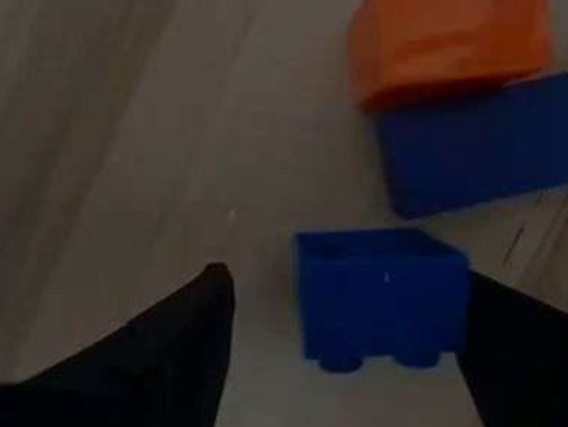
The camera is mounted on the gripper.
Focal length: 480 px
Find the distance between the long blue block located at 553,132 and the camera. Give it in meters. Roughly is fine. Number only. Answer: 0.10
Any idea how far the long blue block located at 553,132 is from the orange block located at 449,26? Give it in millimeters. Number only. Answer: 39
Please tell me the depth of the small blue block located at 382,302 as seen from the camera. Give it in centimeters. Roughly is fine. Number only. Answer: 9
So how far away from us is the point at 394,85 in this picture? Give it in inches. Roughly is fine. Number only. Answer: 4
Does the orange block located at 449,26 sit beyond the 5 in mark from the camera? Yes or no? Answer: no
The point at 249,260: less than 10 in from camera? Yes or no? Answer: yes
